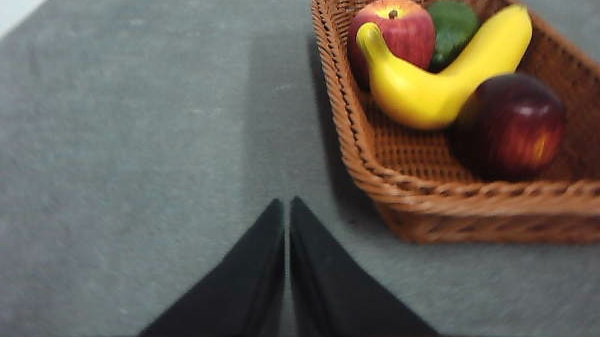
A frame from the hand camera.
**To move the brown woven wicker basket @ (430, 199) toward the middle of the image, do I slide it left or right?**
Left.

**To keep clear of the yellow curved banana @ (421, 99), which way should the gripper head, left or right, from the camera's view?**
Left.

